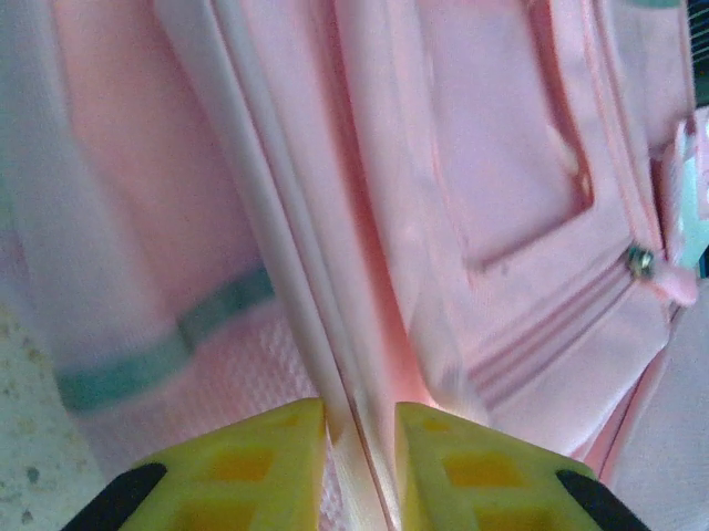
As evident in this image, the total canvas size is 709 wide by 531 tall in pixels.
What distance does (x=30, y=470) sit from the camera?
126 millimetres

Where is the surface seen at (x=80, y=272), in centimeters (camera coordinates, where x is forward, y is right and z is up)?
(11.5, -7.4, -0.2)

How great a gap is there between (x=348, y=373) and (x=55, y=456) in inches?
3.73

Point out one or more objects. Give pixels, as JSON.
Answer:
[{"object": "bag", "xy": [499, 166]}]

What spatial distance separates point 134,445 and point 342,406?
61mm

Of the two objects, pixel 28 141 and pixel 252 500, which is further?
pixel 28 141

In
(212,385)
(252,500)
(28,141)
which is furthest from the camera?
(212,385)

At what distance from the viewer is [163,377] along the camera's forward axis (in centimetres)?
12.3

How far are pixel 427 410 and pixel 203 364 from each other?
7.7cm

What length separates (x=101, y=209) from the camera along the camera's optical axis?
11.6cm

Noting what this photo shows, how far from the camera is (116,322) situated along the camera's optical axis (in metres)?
0.12

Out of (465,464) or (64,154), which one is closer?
(465,464)

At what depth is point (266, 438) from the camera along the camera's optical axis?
0.07 meters

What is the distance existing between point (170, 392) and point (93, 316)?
3.0cm

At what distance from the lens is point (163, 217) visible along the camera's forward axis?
12.9 centimetres

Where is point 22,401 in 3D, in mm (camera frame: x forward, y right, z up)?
(126, -98, -40)

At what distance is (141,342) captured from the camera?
0.12m

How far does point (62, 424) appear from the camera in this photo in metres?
0.13
